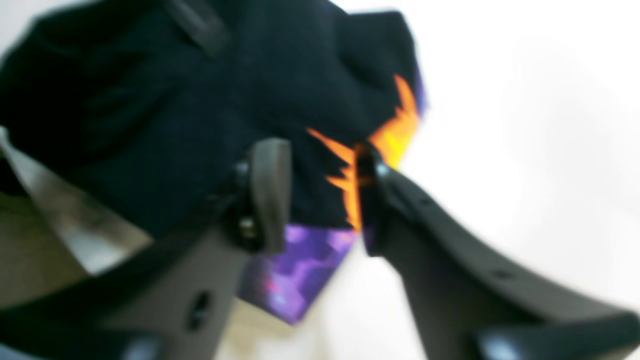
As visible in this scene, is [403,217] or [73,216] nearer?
[403,217]

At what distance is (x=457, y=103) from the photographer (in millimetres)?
212

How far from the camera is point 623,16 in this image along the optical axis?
0.235 meters

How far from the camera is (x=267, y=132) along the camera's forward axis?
0.145 meters

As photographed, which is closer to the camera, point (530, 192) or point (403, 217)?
point (403, 217)

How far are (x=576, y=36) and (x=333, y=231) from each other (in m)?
0.270

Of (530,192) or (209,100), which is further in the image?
(530,192)

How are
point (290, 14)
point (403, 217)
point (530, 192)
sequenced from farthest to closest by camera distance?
point (530, 192) → point (290, 14) → point (403, 217)

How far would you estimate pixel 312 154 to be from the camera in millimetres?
143

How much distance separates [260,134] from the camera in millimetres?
146

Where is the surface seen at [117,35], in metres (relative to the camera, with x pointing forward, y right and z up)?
(0.158, -0.118, 0.084)

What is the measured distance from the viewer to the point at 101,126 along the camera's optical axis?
0.155 metres

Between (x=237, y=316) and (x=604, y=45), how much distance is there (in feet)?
1.200

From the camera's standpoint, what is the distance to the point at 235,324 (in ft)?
0.580

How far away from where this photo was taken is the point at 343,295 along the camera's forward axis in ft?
0.610

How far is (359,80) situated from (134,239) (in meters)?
0.171

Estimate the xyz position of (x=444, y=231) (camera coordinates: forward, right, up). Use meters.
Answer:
(0.066, 0.030, -0.012)

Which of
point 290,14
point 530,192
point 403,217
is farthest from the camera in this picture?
point 530,192

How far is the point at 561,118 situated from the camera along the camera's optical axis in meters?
0.219

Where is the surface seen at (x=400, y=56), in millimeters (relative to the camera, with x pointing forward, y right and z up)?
(142, 42, 64)

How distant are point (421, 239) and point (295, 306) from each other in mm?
120

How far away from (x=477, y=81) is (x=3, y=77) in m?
0.309

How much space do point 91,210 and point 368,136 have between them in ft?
0.600
